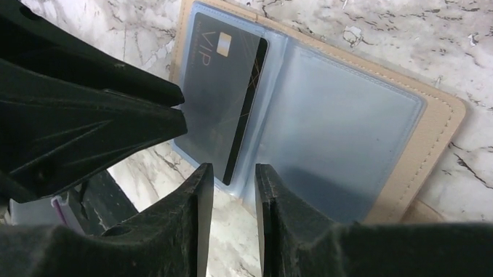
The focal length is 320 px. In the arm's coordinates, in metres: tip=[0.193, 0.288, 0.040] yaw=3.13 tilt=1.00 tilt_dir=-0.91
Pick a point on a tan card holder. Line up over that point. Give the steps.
Tan card holder: at (436, 108)
Spot straight below the gripper: (266, 160)
Error right in the picture ≈ 0.077 m
Error up in the picture ≈ 0.031 m
Picture right, in the arm's axes = (cos(yaw), sin(yaw)) = (cos(3.13), sin(3.13)) = (-1.000, 0.012)
Picture up, in the arm's axes = (-sin(yaw), cos(yaw)) = (-0.012, -1.000)
Move = error right × picture right + error up × picture up = 0.077 × (-1.000, 0.012) + 0.031 × (-0.012, -1.000) = (-0.077, -0.030) m
Target = tip + move = (0.193, 0.288) + (-0.077, -0.030) = (0.116, 0.258) m
Distance to move = √((-0.077)² + (-0.030)²) = 0.083 m
Lined up to begin with (within 0.02 m)? 0.083 ≥ 0.02, so no
